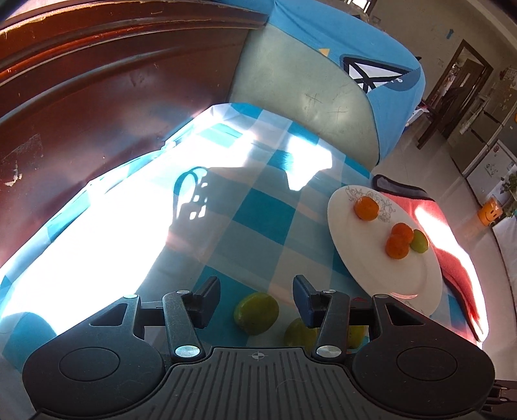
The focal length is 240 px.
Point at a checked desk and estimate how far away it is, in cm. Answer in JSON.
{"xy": [258, 213], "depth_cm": 25.1}
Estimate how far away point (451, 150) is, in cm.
260.5
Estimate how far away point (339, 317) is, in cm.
7.9
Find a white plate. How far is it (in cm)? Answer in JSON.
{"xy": [365, 258], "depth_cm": 25.4}
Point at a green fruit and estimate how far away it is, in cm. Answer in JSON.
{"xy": [257, 312], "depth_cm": 16.1}
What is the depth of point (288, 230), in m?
0.250
